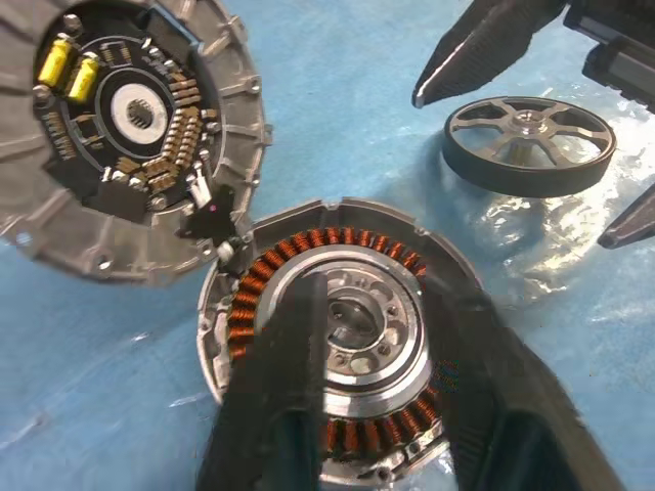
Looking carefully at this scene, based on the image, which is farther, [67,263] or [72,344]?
[72,344]

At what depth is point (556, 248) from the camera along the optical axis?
20.4 centimetres

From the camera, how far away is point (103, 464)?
0.12 metres

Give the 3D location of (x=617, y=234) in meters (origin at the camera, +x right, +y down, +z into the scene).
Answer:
(0.094, -0.004, 0.132)

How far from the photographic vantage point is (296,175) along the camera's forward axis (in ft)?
0.67

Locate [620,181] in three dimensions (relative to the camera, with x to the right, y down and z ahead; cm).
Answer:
(17.5, -4.0, 24.3)

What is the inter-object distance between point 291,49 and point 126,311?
20.2 centimetres

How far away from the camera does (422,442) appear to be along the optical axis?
0.11m

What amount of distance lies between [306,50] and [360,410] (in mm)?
239

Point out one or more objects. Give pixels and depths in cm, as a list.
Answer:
- rotor (530,142): 20.2 cm

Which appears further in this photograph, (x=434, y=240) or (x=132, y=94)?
(x=434, y=240)

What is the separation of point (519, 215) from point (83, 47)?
0.659 ft

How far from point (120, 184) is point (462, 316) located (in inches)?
3.56

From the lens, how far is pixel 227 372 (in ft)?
0.38

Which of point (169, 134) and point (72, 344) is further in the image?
point (72, 344)

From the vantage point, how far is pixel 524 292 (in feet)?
0.61

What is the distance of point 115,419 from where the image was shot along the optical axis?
5.06 inches

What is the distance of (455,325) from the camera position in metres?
0.07
